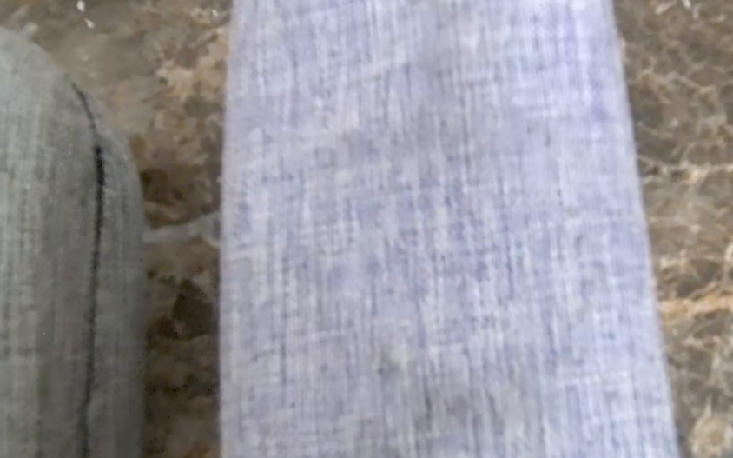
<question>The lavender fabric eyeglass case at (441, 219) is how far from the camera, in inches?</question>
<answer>Estimated at 2.9 inches.</answer>
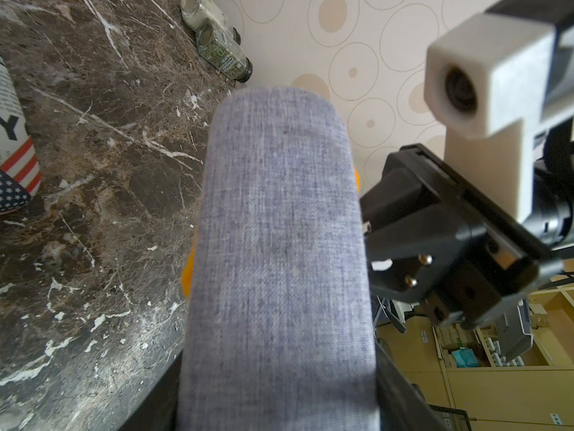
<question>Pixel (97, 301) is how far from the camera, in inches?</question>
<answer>Estimated at 7.3 inches.</answer>
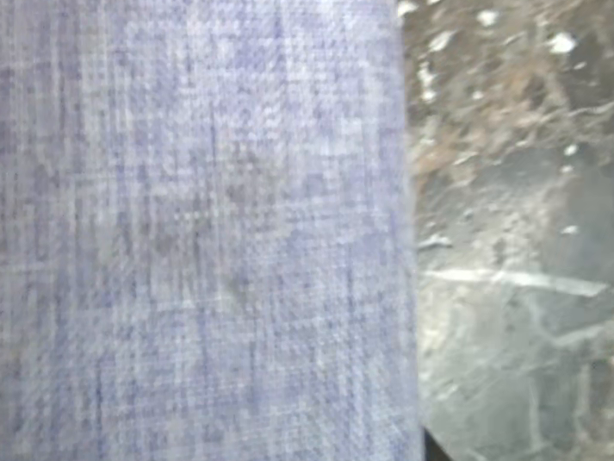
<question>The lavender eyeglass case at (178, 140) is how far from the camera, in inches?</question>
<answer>Estimated at 2.7 inches.</answer>
